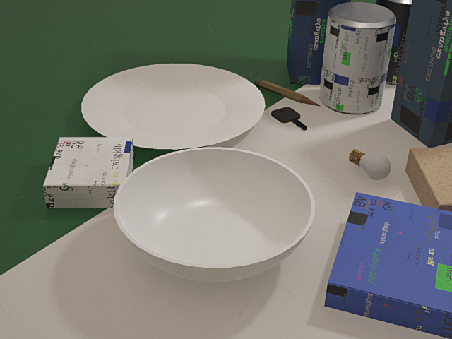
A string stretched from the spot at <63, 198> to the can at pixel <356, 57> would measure 34.4 cm.
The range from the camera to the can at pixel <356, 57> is 69.1 cm.
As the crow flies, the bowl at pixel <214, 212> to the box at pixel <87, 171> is 12.1 cm.
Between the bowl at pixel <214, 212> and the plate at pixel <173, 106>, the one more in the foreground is the bowl.
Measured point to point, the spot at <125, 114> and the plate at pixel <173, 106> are 5.7 cm apart.
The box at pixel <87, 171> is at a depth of 58.0 cm.
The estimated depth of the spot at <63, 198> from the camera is 57.0 cm.
